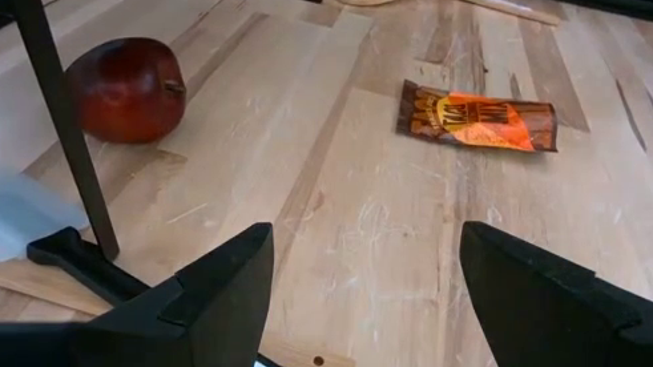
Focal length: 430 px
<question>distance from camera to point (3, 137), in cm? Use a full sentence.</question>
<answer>Looking through the camera, point (3, 137) is about 28 centimetres away.</answer>
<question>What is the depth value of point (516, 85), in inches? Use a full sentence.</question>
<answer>Measured from the camera, point (516, 85) is 17 inches away.</answer>
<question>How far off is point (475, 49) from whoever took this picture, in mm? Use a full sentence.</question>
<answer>From the lens, point (475, 49) is about 479 millimetres away.</answer>
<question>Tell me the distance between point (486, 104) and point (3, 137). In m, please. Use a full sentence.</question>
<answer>The actual distance between point (486, 104) and point (3, 137) is close to 0.37 metres.</answer>
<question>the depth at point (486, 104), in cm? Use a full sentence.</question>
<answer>Along the camera's viewing axis, point (486, 104) is 37 centimetres out.</answer>
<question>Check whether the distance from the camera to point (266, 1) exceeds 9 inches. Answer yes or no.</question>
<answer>yes</answer>
